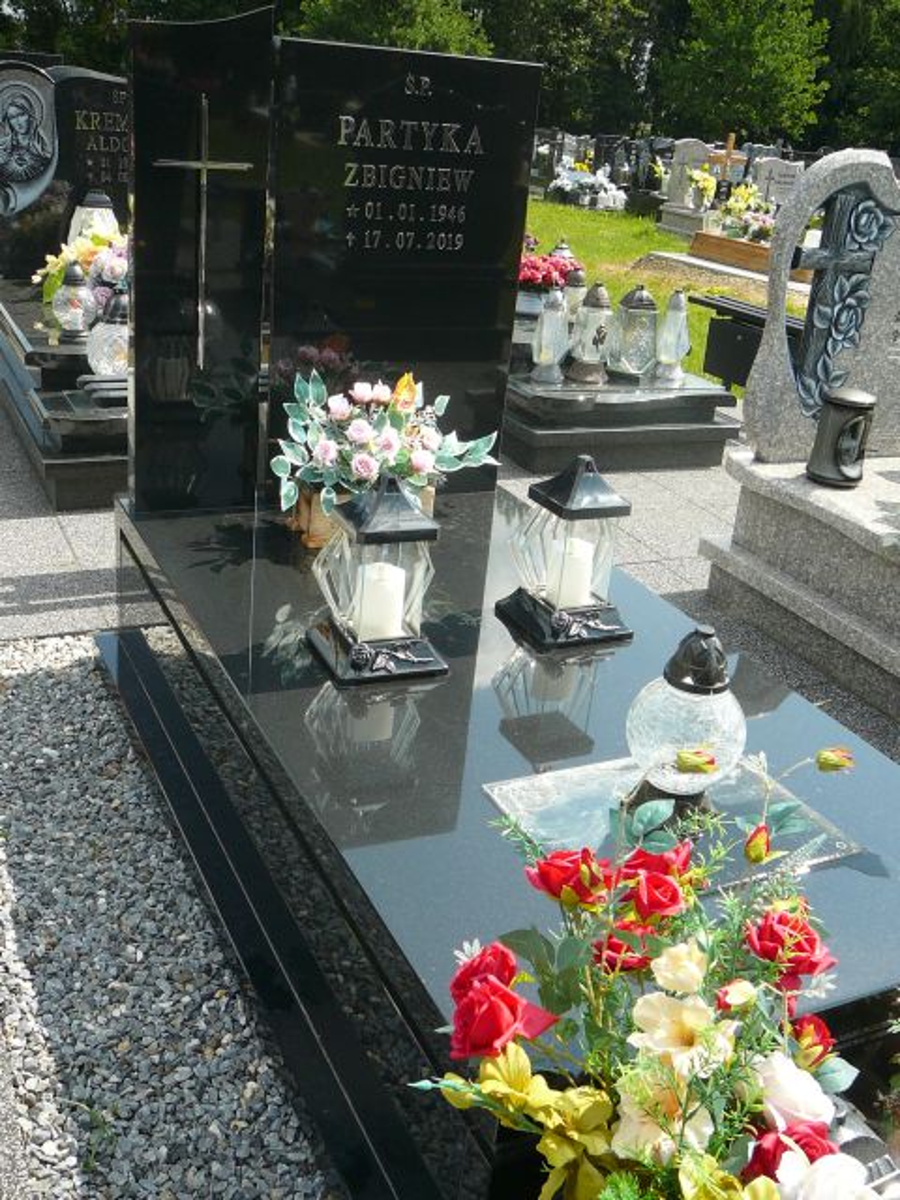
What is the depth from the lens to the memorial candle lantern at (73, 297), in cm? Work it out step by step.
Edges: (75, 263), (74, 342)
Physical size across the line of sight ≈ 24.5 cm
Apparent size = √((75 − 74)² + (342 − 263)²) = 79 px
Focal length ≈ 1210 px
Depth = focal length × physical size ÷ apparent size = 1210 × 24.5 ÷ 79 = 375.3 cm
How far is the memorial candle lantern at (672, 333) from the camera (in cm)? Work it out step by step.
Edges: (676, 290), (671, 387)
Physical size across the line of sight ≈ 36.3 cm
Apparent size = √((676 − 671)² + (387 − 290)²) = 97 px
Depth = focal length × physical size ÷ apparent size = 1210 × 36.3 ÷ 97 = 452.8 cm
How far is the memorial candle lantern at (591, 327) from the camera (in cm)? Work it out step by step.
Edges: (595, 283), (587, 384)
Physical size across the line of sight ≈ 37.2 cm
Apparent size = √((595 − 587)² + (384 − 283)²) = 101 px
Depth = focal length × physical size ÷ apparent size = 1210 × 37.2 ÷ 101 = 445.7 cm
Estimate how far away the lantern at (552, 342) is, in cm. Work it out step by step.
Edges: (552, 288), (548, 384)
Physical size across the line of sight ≈ 35.1 cm
Apparent size = √((552 − 548)² + (384 − 288)²) = 96 px
Depth = focal length × physical size ÷ apparent size = 1210 × 35.1 ÷ 96 = 442.4 cm
